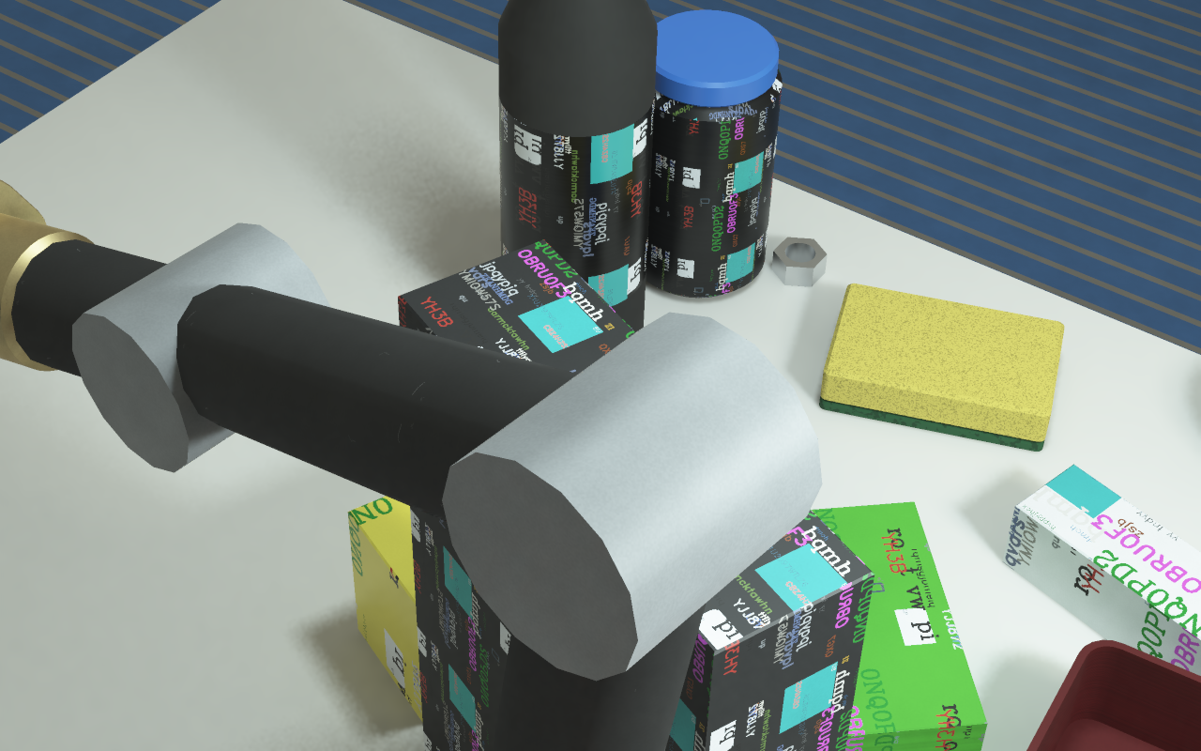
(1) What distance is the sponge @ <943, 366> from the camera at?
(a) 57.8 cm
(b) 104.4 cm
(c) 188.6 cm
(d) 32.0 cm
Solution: b
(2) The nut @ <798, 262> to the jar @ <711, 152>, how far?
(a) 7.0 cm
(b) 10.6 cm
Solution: b
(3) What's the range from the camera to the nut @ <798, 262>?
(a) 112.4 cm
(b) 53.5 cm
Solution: a
